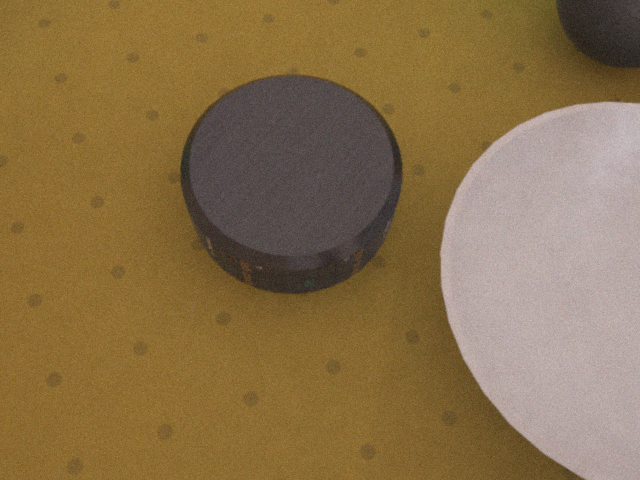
Find the real distance, not the image one, between the can at <291, 182> and the spot at <181, 314>. Use mm.
69 millimeters
How far does the camera sit from the can at <291, 182>? Use mm.
251 millimeters
Distance of the spot at <433, 395> from the lens? Use mm.
257 millimeters
Distance from camera: which is greater, the spot at <470, 201> or the spot at <150, 152>?
the spot at <150, 152>
Guess how far the spot at <515, 273> is from the lens. Use mm.
272 millimeters
Depth reading at the spot at <631, 205>? Use mm.
280 millimeters
